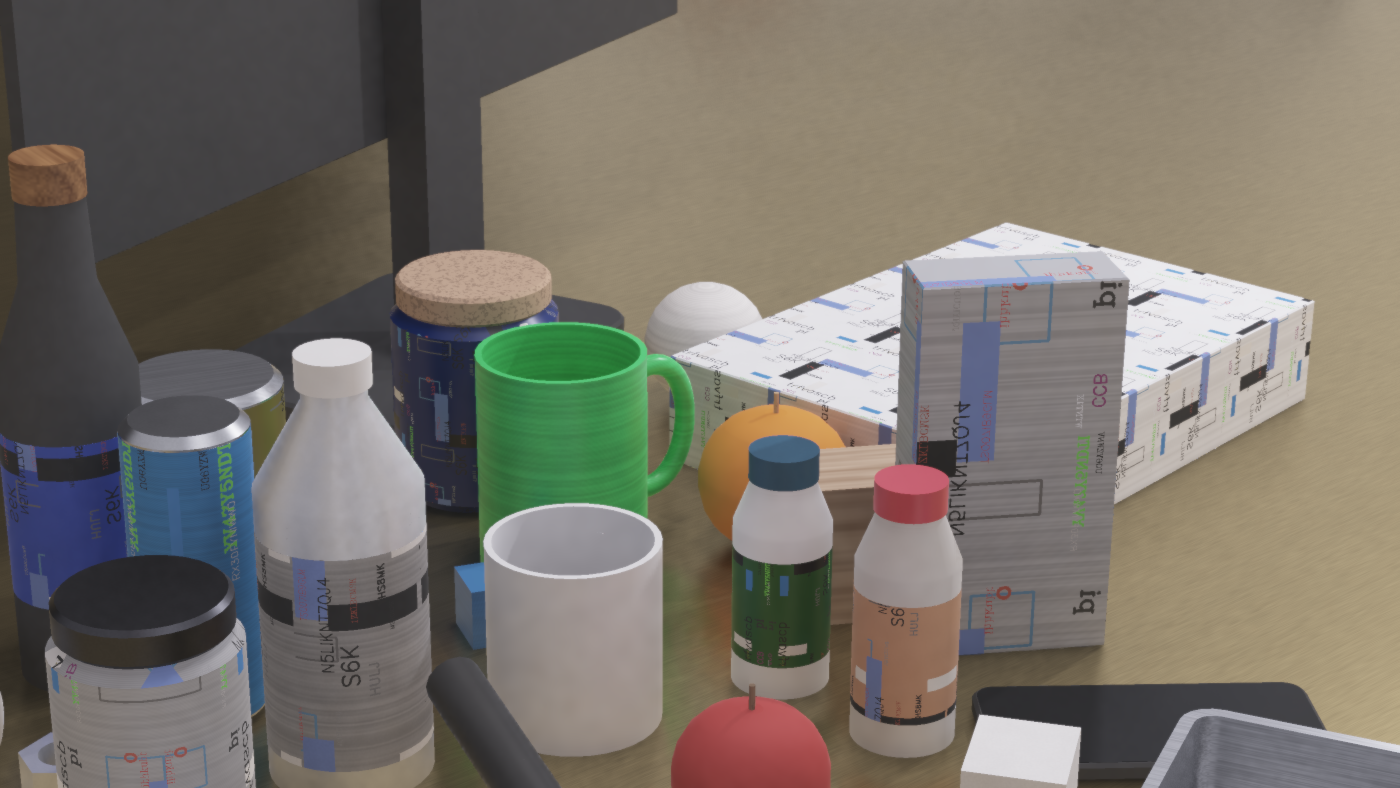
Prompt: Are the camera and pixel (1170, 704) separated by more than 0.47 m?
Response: yep

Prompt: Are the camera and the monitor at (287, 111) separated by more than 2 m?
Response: nope

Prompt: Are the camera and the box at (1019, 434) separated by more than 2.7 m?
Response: nope

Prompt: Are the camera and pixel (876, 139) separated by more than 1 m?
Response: yep

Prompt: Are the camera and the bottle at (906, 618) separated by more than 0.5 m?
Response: yep

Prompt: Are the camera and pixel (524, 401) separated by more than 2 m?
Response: nope

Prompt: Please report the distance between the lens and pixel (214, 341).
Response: 1.51 m

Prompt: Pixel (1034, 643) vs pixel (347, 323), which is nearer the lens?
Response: pixel (1034, 643)

